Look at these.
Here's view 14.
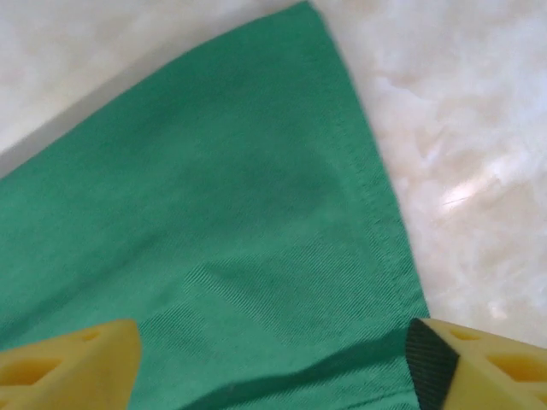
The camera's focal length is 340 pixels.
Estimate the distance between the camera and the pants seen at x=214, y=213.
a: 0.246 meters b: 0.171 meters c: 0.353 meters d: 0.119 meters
b

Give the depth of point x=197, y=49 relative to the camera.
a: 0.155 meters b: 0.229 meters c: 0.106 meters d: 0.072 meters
a

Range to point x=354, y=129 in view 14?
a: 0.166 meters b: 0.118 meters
a

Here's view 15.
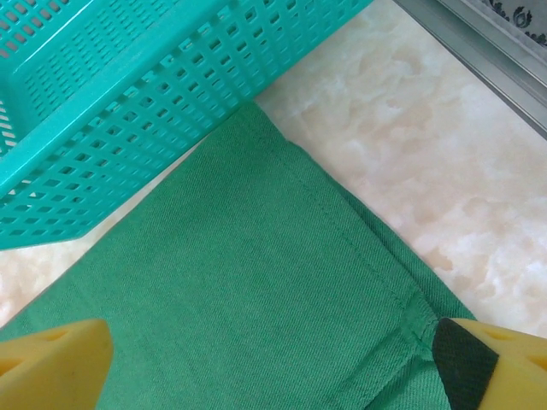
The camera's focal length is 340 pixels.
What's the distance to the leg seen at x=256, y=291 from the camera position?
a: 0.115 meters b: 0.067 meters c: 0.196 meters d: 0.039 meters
c

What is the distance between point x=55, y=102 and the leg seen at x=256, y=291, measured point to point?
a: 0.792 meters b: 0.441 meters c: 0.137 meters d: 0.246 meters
d

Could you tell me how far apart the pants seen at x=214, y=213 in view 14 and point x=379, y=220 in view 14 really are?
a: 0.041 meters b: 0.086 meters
b

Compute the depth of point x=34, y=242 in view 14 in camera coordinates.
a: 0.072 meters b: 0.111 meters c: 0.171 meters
c

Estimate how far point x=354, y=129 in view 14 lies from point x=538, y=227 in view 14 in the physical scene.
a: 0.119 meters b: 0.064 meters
a

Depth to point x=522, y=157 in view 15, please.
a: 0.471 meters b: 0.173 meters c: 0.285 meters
b

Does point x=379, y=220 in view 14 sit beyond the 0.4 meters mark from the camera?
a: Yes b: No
b

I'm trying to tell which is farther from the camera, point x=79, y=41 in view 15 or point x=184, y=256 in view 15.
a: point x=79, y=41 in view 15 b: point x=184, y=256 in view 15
a

